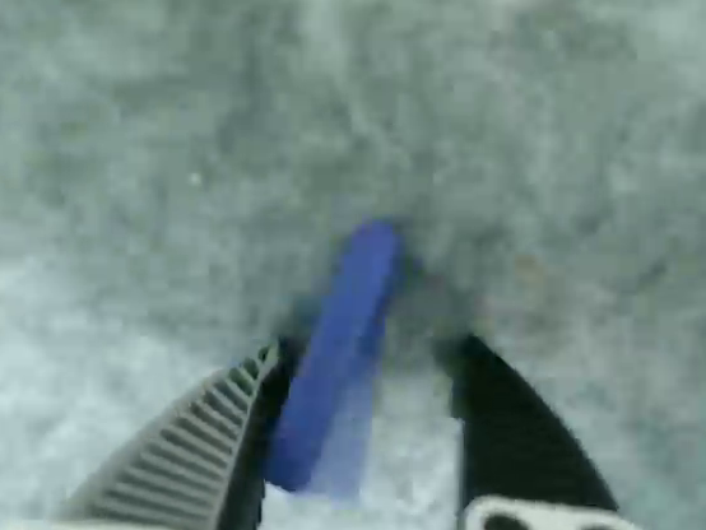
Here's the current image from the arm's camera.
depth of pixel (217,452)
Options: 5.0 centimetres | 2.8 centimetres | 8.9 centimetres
8.9 centimetres
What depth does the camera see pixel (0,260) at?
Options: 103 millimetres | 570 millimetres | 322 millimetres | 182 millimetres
103 millimetres
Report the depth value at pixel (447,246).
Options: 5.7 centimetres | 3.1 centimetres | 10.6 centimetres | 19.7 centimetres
10.6 centimetres
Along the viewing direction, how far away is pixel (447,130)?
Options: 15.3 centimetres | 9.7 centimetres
9.7 centimetres
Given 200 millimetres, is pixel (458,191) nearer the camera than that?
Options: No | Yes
Yes
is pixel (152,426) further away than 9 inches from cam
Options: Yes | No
No
